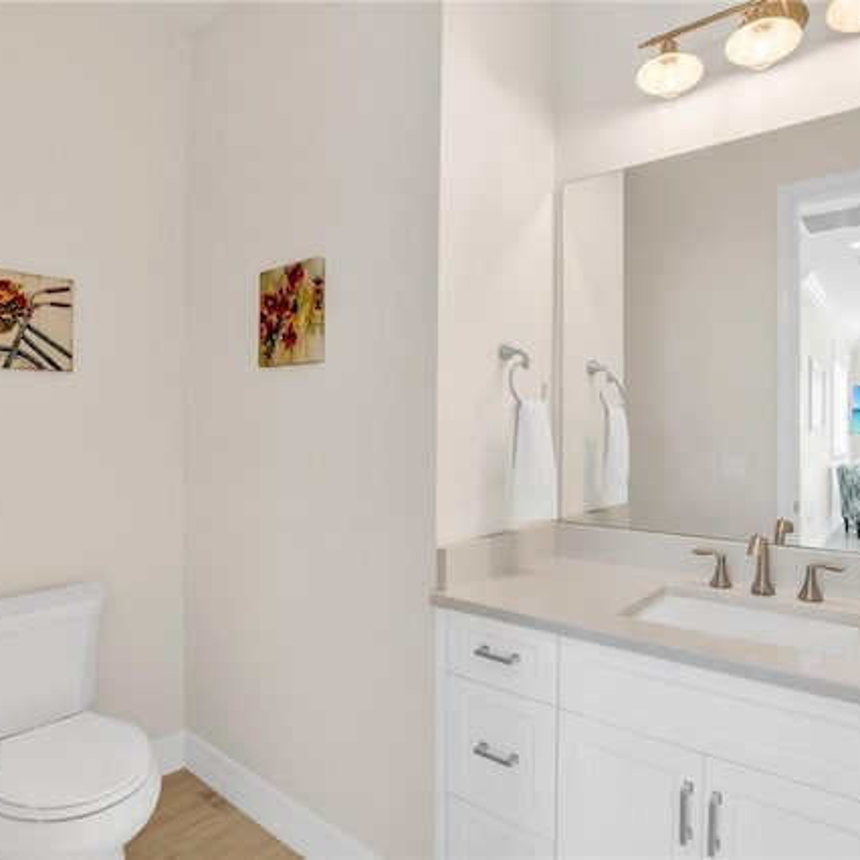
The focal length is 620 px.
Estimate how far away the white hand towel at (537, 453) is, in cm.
175.4
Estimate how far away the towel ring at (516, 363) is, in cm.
184.1
